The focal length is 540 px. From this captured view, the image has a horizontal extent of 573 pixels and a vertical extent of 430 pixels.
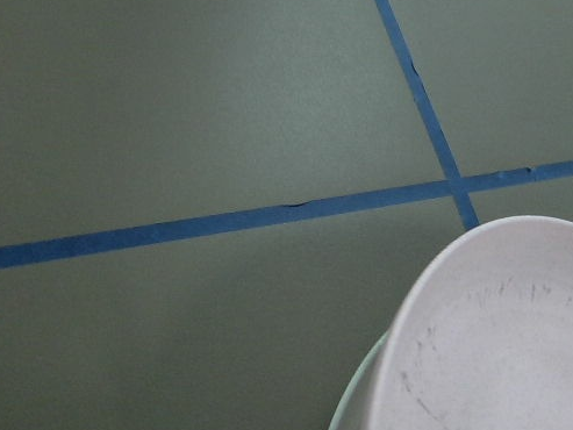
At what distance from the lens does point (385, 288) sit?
26.7cm

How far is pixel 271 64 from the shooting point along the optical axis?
1.011 feet

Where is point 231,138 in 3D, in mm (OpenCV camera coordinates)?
(-29, -40, 285)

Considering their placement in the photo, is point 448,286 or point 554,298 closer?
point 448,286

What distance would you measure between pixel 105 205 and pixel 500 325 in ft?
0.612

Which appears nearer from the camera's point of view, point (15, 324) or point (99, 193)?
point (15, 324)

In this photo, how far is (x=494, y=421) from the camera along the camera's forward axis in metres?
0.216

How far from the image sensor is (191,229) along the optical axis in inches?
10.31

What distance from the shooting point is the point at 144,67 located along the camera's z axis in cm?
29.2

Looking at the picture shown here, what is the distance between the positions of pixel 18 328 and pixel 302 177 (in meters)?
0.146

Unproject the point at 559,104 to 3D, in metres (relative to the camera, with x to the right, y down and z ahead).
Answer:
(0.176, -0.072, 0.337)

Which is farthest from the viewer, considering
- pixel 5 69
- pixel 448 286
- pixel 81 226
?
pixel 5 69

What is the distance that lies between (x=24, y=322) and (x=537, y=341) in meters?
0.219

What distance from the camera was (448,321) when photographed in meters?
0.215

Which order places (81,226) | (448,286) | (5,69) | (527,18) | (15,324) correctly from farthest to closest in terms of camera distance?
(527,18) → (5,69) → (81,226) → (15,324) → (448,286)

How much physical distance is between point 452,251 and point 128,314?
140 millimetres

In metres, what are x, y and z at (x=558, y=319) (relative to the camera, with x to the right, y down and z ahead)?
(0.122, 0.047, 0.237)

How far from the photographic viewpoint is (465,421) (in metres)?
0.211

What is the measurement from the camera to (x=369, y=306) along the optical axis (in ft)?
0.861

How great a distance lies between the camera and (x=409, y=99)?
31.7cm

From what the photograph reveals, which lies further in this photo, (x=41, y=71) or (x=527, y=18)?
(x=527, y=18)
